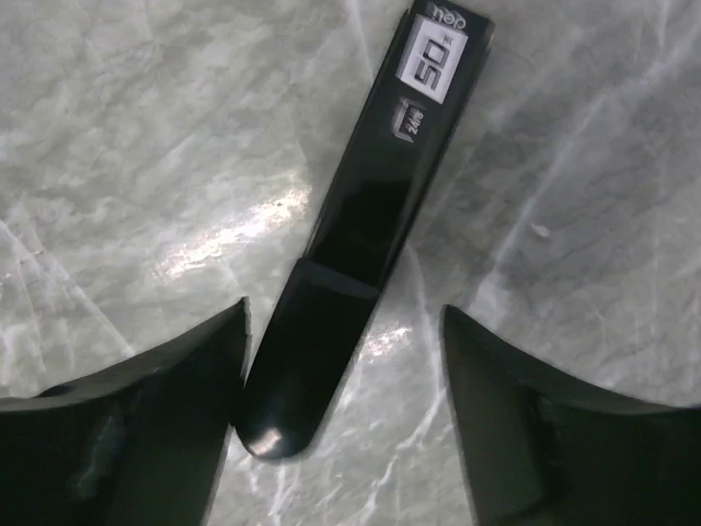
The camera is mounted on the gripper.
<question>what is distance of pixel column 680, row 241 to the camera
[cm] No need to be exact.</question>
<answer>16</answer>
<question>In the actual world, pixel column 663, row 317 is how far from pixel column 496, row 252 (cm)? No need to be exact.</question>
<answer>7</answer>
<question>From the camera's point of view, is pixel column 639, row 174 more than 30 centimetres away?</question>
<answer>no</answer>
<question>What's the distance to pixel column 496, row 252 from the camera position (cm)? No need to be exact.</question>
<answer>16</answer>
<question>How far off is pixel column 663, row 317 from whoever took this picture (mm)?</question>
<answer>164</answer>
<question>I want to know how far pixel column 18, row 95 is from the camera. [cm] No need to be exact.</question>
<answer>17</answer>
